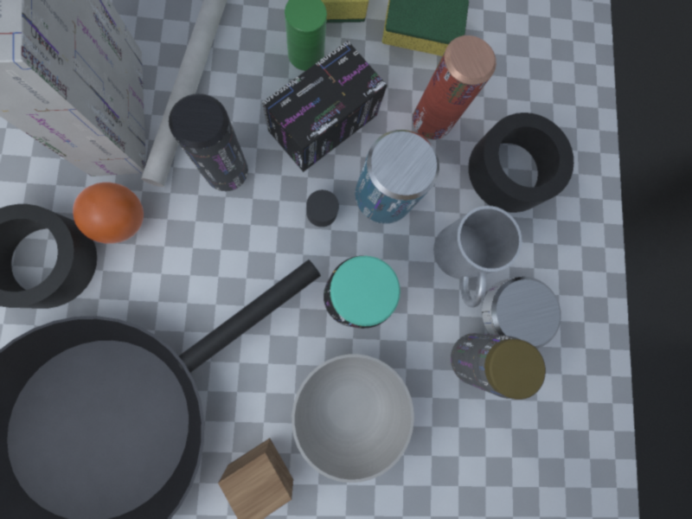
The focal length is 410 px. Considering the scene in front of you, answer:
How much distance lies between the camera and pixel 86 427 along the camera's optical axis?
442 millimetres

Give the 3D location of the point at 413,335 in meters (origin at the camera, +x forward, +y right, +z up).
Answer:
(0.493, 0.081, -0.091)

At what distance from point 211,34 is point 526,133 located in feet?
1.340

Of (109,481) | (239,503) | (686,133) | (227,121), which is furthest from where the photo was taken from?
(686,133)

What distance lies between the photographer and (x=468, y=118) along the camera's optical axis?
0.540 meters

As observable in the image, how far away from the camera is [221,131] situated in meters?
0.370

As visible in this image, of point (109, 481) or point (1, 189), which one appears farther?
point (1, 189)

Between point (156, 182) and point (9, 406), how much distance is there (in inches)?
11.16

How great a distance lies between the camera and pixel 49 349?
1.440 ft

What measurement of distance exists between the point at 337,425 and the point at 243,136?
36.4 cm

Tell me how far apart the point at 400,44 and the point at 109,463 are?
1.987 ft

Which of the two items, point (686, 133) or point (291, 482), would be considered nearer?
point (291, 482)

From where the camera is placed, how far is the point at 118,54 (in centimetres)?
43.9

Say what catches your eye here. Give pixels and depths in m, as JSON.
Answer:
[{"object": "jar", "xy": [499, 365], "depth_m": 0.388}, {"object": "mug", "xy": [482, 245], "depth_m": 0.513}, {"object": "can", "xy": [396, 176], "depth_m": 0.403}, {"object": "bowl", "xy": [352, 418], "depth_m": 0.469}]

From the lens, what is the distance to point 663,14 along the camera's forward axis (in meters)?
1.423

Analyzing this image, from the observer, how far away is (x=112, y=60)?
1.380 ft

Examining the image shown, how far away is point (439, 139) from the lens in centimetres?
53.2

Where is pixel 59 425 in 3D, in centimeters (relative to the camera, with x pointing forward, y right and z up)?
(44.0, -30.8, -17.8)
